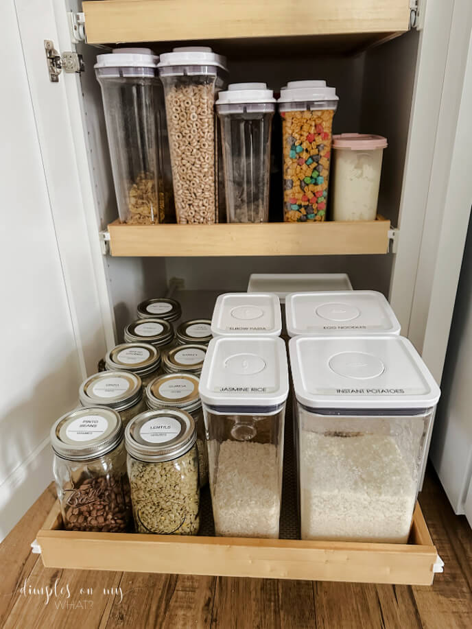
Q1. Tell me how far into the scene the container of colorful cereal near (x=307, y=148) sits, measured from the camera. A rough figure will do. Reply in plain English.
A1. The depth of the container of colorful cereal near (x=307, y=148) is 42 in.

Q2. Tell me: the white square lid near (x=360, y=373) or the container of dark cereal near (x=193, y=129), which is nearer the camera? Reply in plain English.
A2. Out of the white square lid near (x=360, y=373) and the container of dark cereal near (x=193, y=129), closest to the camera is the white square lid.

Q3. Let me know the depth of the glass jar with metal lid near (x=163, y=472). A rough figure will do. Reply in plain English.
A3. Measured from the camera, the glass jar with metal lid near (x=163, y=472) is 34 in away.

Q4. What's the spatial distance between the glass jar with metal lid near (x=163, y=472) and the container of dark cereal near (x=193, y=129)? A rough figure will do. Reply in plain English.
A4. The container of dark cereal near (x=193, y=129) lies at a distance from the glass jar with metal lid near (x=163, y=472) of about 21 in.

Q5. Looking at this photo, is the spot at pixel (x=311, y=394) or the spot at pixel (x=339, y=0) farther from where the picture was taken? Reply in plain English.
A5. Comparing the spot at pixel (x=311, y=394) with the spot at pixel (x=339, y=0), the object at greater depth is the spot at pixel (x=339, y=0).

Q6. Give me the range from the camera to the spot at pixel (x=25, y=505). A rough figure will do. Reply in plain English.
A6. The spot at pixel (x=25, y=505) is at a depth of 42 in.

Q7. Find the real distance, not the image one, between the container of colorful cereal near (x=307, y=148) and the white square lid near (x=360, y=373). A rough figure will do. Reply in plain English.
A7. Between the container of colorful cereal near (x=307, y=148) and the white square lid near (x=360, y=373), the distance is 16 in.

